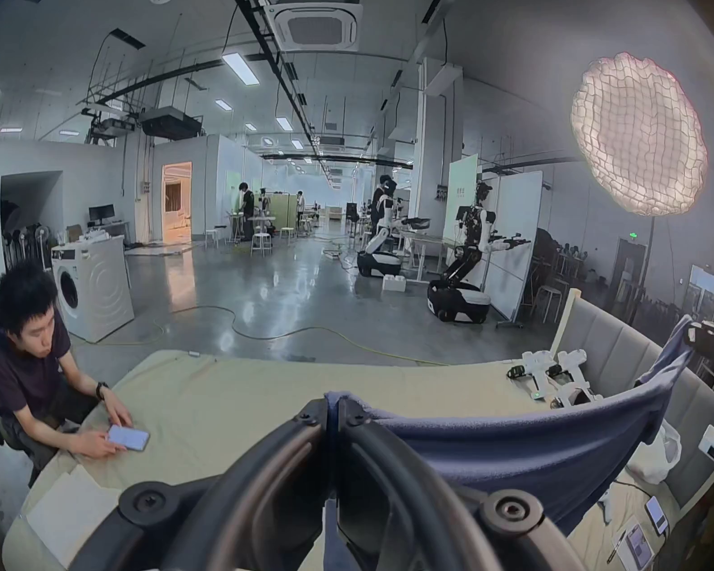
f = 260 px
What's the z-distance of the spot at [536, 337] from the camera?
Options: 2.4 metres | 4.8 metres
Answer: 2.4 metres
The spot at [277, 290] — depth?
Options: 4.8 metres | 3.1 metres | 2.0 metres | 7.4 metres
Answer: 3.1 metres
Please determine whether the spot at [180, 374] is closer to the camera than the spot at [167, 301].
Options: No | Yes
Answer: Yes
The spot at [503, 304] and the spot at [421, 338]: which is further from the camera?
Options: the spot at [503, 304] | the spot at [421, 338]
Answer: the spot at [503, 304]
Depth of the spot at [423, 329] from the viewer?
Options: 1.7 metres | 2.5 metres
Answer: 2.5 metres
